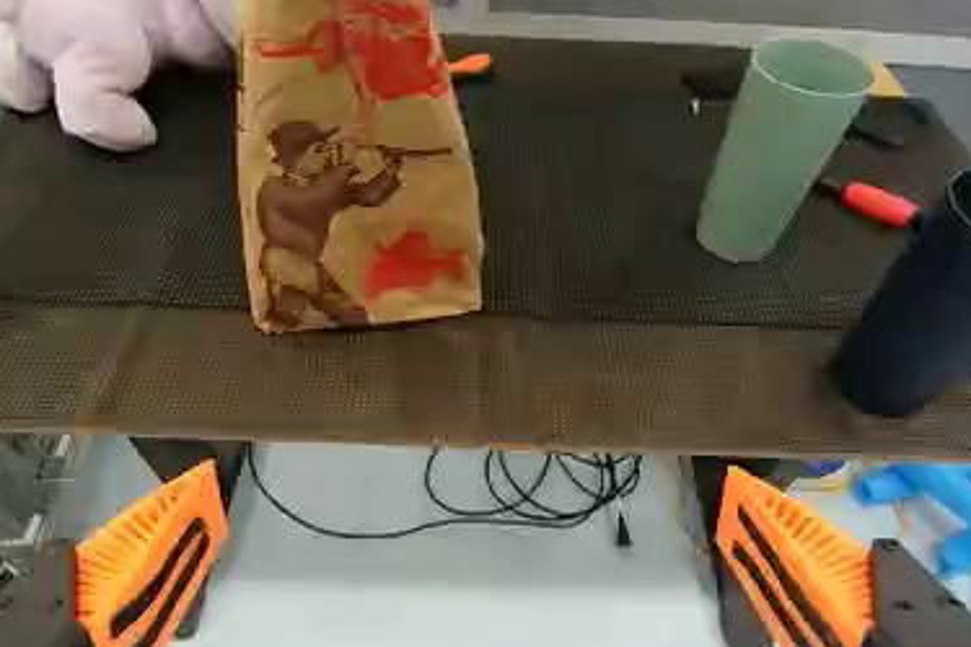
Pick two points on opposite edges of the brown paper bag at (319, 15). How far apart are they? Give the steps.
Physical size ≈ 9.3 cm
Edges: (239, 23), (427, 6)
Size in pixels = √((427 - 239)² + (23 - 6)²) = 189 px
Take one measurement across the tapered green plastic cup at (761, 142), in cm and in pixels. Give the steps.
Physical size ≈ 7.8 cm
Edges: (728, 126), (818, 171)
Size in pixels = √((818 - 728)² + (171 - 126)²) = 101 px
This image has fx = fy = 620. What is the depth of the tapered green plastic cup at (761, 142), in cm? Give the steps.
Distance from the camera = focal length · physical size / size in pixels = 620 · 7.8 / 101 = 47.9 cm
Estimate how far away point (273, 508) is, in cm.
108.8
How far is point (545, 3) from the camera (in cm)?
86.3
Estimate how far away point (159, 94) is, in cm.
70.8
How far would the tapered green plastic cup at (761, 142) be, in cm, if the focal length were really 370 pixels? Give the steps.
Distance from the camera = focal length · physical size / size in pixels = 370 · 7.8 / 101 = 28.6 cm
